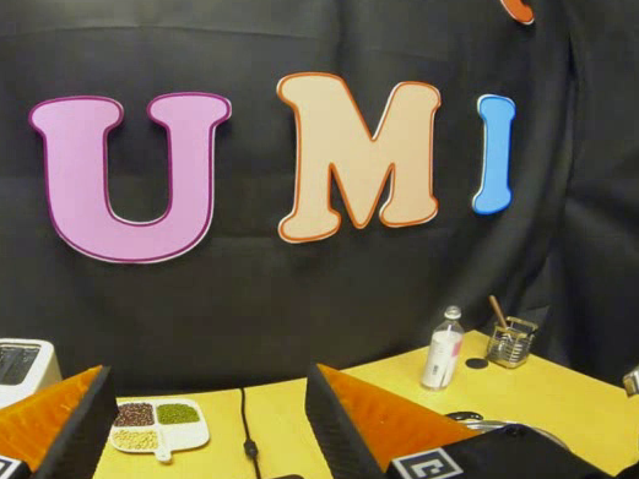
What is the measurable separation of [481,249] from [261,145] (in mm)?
560

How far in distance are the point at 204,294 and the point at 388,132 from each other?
44.5 centimetres

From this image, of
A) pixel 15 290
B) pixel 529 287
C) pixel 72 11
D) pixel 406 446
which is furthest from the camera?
pixel 529 287

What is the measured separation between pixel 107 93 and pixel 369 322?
2.198ft

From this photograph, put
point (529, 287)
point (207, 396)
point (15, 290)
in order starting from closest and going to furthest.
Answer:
1. point (15, 290)
2. point (207, 396)
3. point (529, 287)

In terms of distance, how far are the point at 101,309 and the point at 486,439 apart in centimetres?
65.4

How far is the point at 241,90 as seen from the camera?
55.8 cm

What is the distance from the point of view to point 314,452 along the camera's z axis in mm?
526

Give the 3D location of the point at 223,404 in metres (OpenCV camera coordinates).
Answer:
(-0.150, 0.342, 0.635)

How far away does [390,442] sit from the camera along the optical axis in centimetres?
9.8

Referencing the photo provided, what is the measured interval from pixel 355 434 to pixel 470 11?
0.907m

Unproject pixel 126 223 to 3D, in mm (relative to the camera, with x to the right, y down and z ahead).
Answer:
(-299, -24, 560)

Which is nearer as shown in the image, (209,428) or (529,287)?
(209,428)

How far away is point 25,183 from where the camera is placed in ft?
1.601

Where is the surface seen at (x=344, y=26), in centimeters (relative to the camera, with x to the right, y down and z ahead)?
(6.6, -41.2, 59.3)

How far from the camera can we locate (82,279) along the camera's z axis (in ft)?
1.849

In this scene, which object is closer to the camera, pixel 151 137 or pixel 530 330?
pixel 151 137

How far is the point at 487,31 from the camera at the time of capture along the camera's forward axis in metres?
0.708

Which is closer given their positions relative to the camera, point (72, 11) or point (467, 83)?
point (72, 11)

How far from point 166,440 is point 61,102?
0.627 metres

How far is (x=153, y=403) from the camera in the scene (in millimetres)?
590

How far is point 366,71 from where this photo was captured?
624mm

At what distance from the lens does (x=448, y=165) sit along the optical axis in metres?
0.735
